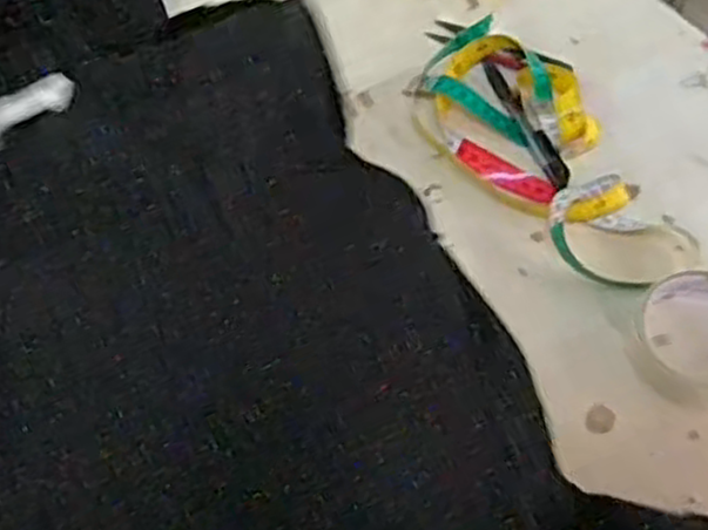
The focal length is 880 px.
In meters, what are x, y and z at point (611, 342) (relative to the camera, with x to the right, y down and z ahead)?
(0.155, 0.047, 0.523)

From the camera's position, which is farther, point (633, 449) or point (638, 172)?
point (638, 172)

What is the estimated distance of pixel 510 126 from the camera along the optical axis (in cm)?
61.5

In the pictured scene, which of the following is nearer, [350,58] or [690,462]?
[690,462]

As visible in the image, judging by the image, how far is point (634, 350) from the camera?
0.515m

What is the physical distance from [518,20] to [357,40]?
126mm

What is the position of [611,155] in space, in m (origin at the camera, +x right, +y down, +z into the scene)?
(0.180, -0.076, 0.616)

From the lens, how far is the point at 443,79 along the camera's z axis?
639 mm

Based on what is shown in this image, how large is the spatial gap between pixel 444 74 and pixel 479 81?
0.028 metres

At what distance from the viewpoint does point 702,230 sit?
57.7cm

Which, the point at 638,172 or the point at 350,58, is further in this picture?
the point at 350,58

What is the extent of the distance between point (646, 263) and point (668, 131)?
0.126 meters

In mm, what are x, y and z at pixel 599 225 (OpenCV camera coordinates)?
(163, -25, 581)

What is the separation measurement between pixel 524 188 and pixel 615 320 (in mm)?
113

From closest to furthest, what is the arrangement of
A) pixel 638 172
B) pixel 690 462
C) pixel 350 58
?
pixel 690 462, pixel 638 172, pixel 350 58

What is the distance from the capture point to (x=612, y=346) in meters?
0.522

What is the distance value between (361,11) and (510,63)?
0.417 ft

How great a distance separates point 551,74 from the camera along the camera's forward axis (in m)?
0.647

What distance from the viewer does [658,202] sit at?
1.938ft

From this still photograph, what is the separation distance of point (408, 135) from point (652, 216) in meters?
0.173

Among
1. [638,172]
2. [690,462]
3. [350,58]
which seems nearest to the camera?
[690,462]

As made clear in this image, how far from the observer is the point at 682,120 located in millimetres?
636

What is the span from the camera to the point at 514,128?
61.4cm
